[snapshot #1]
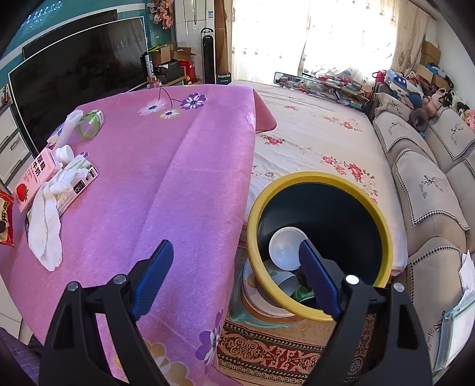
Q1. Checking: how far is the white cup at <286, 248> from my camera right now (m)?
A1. ~0.36 meters.

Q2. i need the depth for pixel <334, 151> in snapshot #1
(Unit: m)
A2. ~1.12 meters.

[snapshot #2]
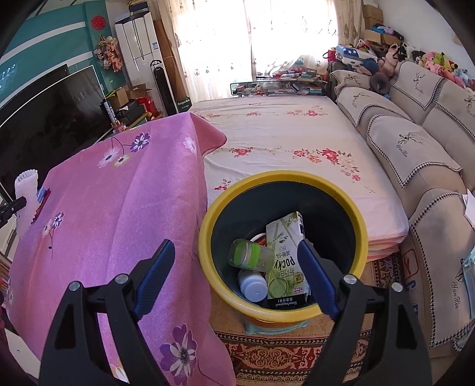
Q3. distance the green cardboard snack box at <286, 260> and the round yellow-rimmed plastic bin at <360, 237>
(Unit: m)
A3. ~0.14 meters.

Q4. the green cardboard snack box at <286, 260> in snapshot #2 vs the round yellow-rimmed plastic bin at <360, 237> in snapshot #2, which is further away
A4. The green cardboard snack box.

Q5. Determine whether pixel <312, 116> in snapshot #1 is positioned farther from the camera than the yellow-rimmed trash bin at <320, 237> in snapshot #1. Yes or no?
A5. Yes.

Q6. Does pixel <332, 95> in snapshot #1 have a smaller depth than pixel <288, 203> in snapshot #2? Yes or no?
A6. No.

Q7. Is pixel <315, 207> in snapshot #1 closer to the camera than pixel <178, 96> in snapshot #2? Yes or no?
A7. Yes.

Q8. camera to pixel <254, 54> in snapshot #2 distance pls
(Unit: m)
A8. ~2.01 meters.

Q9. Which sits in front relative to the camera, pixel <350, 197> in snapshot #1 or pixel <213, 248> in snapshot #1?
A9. Pixel <213, 248> in snapshot #1.

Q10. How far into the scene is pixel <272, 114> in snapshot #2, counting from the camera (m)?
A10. ~1.58 meters.

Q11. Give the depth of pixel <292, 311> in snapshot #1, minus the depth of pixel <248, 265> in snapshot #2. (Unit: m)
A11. -0.12 meters.

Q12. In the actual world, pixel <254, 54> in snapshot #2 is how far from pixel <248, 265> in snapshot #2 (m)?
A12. ~2.72 meters.

